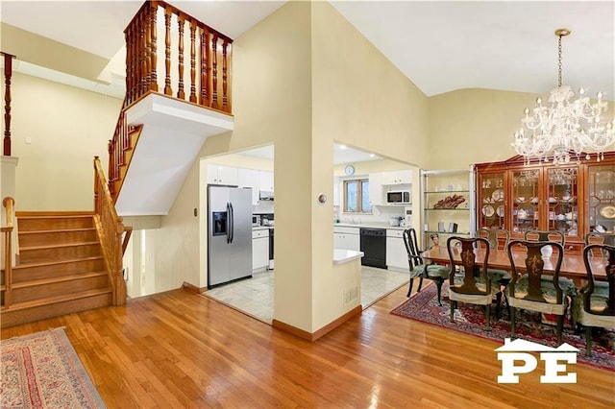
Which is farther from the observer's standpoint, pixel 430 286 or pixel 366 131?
pixel 430 286

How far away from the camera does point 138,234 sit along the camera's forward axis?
284 inches

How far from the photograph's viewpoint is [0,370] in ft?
7.82

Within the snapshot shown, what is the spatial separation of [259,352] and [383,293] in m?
2.44

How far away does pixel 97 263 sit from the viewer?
4238mm

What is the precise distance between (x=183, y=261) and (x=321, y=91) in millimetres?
3761

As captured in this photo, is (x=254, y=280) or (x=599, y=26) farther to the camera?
(x=254, y=280)

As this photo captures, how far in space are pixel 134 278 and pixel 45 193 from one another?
9.45 ft

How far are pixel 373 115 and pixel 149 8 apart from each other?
3009 millimetres

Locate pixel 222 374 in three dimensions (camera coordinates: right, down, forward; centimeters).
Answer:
(-72, 144, 236)

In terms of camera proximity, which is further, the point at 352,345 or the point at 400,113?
the point at 400,113

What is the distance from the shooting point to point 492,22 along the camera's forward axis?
307 centimetres

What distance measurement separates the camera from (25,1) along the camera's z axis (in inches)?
131

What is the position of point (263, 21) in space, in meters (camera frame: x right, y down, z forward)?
(-0.55, -2.29, 3.49)

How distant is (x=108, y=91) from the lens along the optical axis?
19.6 feet

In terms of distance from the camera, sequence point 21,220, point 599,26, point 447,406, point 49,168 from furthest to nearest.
point 49,168, point 21,220, point 599,26, point 447,406

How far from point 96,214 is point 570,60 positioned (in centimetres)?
735

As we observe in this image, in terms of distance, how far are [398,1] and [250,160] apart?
4.09 meters

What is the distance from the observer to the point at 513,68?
4.12 meters

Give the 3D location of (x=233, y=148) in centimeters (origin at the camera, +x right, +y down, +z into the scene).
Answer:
(-101, -77, 382)

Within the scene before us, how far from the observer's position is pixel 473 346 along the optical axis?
2.80 m

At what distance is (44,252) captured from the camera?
4020 millimetres

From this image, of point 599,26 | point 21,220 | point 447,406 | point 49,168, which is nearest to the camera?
point 447,406
